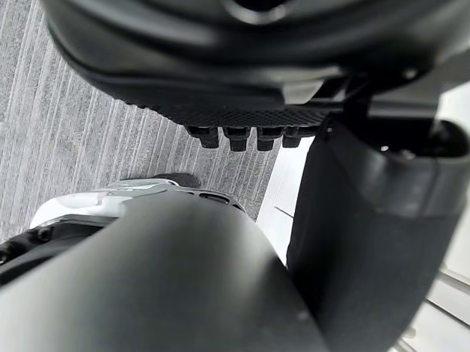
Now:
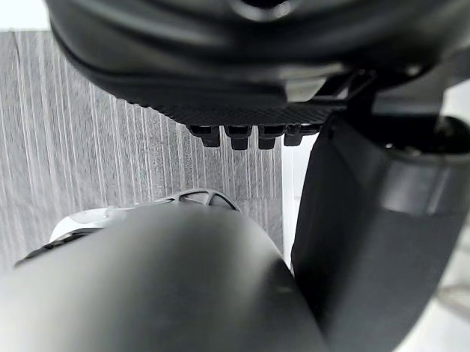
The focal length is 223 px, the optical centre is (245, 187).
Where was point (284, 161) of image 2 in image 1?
[275, 169]
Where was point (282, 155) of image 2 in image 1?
[275, 163]
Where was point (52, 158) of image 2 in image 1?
[43, 81]
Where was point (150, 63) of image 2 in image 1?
on the gripper
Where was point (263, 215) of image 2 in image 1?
hidden
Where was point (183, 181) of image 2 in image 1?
[173, 155]
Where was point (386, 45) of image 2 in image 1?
on the gripper
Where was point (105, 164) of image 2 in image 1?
[98, 108]
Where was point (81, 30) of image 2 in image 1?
on the gripper
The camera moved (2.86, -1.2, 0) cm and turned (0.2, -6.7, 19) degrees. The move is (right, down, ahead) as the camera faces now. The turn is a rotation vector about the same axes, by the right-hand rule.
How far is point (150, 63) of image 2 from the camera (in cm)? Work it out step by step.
In image 1: it moves with the camera, so can't triangulate
Depth ≈ 5.2 cm
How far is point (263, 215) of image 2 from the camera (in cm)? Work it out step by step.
In image 1: hidden, so can't triangulate
Depth ≈ 62.4 cm
